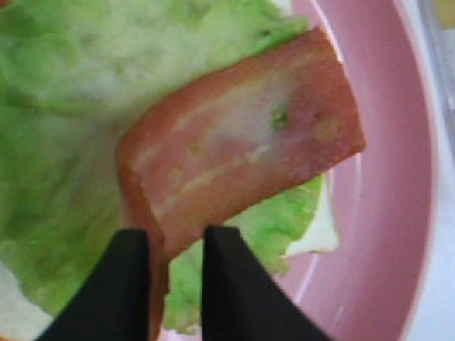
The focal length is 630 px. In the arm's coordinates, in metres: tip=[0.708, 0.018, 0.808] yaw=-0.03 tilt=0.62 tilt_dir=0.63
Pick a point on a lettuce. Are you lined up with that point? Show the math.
Lettuce: at (107, 30)
Where the gripper would land if lowered vertically: (74, 227)
Gap right in the image ≈ 0.010 m
Gap up in the image ≈ 0.052 m
Image right, in the arm's axes = (cos(yaw), sin(yaw)) = (cos(-0.03), sin(-0.03)) = (1.000, -0.030)
Image up, in the arm's axes = (-sin(yaw), cos(yaw)) = (0.030, 1.000)
Move = gap right × image right + gap up × image up = 0.010 × (1.000, -0.030) + 0.052 × (0.030, 1.000) = (0.012, 0.052) m
New position = tip + move = (0.708, 0.018) + (0.012, 0.052) = (0.720, 0.070) m
Distance to move = √(0.012² + 0.052²) = 0.053 m
Lined up (within 0.02 m)? 0.053 ≥ 0.02, so no
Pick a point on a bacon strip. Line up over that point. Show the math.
Bacon strip: at (265, 123)
Where the gripper would land if lowered vertically: (74, 227)
Gap right in the image ≈ 0.058 m
Gap up in the image ≈ 0.028 m
Image right, in the arm's axes = (cos(yaw), sin(yaw)) = (cos(-0.03), sin(-0.03)) = (1.000, -0.030)
Image up, in the arm's axes = (-sin(yaw), cos(yaw)) = (0.030, 1.000)
Move = gap right × image right + gap up × image up = 0.058 × (1.000, -0.030) + 0.028 × (0.030, 1.000) = (0.059, 0.026) m
New position = tip + move = (0.708, 0.018) + (0.059, 0.026) = (0.767, 0.044) m
Distance to move = √(0.059² + 0.026²) = 0.064 m
Lined up already (within 0.02 m)? 0.064 ≥ 0.02, so no
